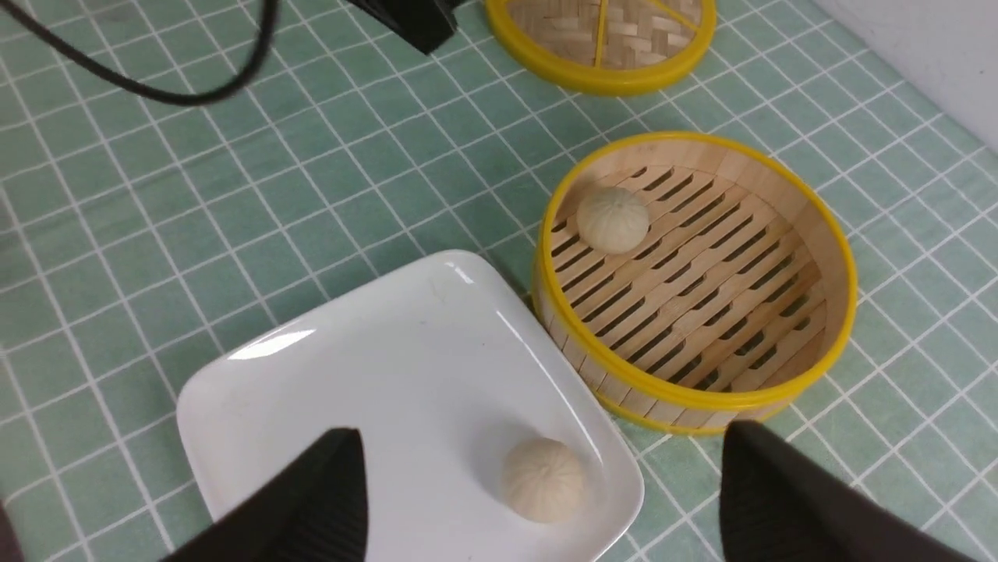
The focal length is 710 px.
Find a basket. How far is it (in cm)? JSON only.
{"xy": [698, 322], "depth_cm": 52.0}
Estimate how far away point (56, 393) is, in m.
0.479
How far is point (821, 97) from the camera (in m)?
0.695
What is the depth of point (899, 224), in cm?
62.2
